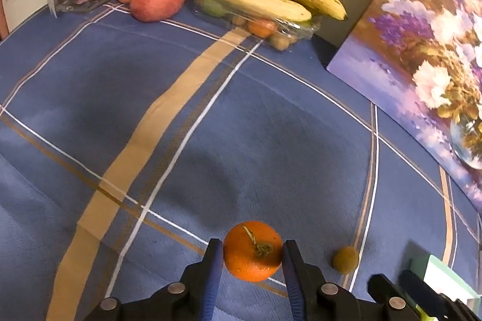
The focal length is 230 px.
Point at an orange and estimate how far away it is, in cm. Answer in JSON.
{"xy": [252, 250], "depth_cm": 11.7}
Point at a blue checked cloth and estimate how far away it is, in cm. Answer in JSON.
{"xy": [97, 132], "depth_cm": 16.6}
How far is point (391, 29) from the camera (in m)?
0.21
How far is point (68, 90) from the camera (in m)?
0.17
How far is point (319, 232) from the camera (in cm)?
20.0
